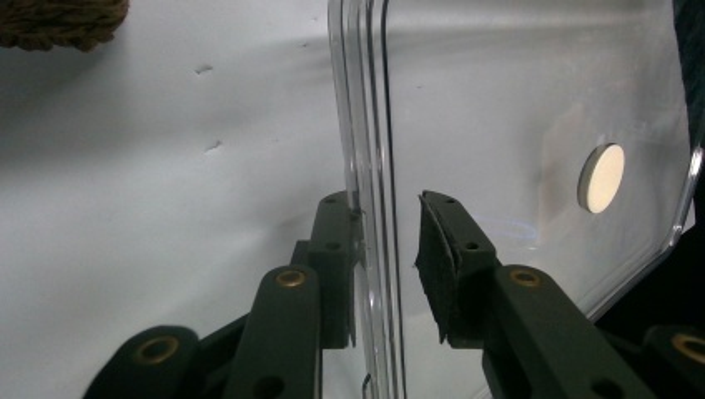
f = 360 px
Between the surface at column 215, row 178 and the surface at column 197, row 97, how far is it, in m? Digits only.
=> 0.024
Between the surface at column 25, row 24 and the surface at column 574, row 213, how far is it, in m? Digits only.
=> 0.272
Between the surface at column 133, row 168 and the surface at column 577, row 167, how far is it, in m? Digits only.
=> 0.247
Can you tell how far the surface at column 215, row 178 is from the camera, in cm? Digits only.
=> 10.9
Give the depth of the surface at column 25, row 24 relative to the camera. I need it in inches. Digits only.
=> 2.9
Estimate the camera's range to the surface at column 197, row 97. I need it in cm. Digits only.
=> 10.5
